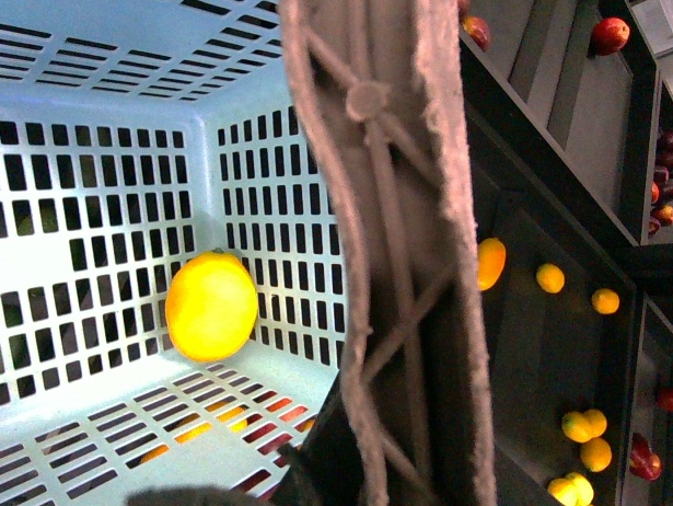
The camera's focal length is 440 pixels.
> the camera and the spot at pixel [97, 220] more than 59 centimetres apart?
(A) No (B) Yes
A
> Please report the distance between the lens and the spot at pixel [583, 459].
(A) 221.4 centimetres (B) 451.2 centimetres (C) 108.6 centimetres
C
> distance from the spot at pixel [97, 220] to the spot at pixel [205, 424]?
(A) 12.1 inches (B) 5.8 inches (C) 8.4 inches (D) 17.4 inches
B
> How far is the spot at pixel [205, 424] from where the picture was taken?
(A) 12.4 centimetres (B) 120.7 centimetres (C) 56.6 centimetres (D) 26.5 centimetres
D
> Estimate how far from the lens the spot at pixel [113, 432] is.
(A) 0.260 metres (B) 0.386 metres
A
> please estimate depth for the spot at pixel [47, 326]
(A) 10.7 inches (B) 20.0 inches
A
